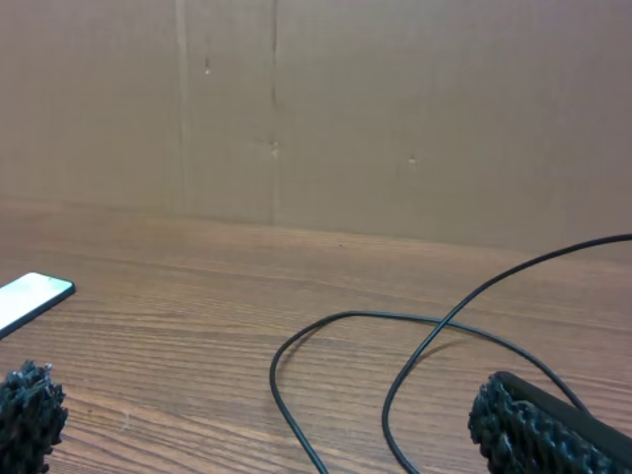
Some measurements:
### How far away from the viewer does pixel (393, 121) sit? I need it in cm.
Depth: 54.9 cm.

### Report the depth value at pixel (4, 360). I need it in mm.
Approximately 359 mm.

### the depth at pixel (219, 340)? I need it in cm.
About 39.4 cm from the camera.

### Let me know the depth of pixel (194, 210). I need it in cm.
That's 65.2 cm.

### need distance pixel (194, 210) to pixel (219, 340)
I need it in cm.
Around 30.9 cm.

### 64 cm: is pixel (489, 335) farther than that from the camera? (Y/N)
N

